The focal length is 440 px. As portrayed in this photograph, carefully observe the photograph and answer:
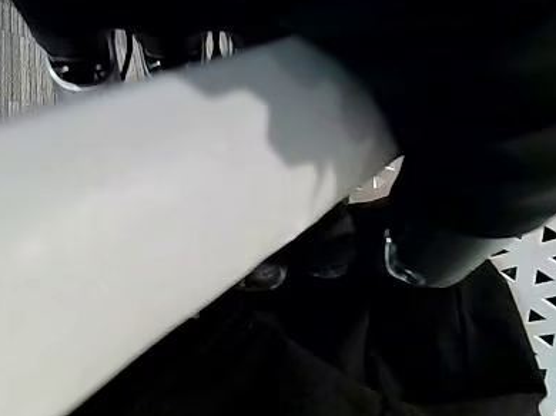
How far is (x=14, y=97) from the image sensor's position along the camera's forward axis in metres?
0.779

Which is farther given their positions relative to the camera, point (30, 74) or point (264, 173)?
point (30, 74)

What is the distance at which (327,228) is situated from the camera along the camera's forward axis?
0.102m

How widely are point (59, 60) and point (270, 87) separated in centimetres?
5.3

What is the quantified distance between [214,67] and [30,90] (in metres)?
0.895

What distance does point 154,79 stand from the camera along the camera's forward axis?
6.3cm

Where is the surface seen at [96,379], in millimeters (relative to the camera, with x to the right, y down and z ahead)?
(-24, 23, 57)

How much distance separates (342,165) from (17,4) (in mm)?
62

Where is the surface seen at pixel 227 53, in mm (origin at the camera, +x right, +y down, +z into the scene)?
(-9, -27, 77)

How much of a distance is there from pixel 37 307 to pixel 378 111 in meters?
0.062

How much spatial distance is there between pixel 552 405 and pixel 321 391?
185 millimetres

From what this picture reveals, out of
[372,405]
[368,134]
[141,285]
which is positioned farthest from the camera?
[372,405]

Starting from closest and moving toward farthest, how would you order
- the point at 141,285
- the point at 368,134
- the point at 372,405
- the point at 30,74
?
the point at 141,285
the point at 368,134
the point at 372,405
the point at 30,74

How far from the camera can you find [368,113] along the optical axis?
8.0cm

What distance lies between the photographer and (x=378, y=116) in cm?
8.1

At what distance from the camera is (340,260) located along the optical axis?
0.106 metres

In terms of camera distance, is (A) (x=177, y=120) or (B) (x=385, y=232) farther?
(B) (x=385, y=232)

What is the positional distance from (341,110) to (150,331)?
0.047m

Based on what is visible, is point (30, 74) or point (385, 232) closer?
point (385, 232)

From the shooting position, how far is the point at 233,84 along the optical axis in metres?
0.067

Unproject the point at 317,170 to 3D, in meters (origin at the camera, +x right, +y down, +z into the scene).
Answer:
(0.006, -0.006, 0.075)

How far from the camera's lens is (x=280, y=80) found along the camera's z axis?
0.071 m

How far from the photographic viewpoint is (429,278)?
0.094 m
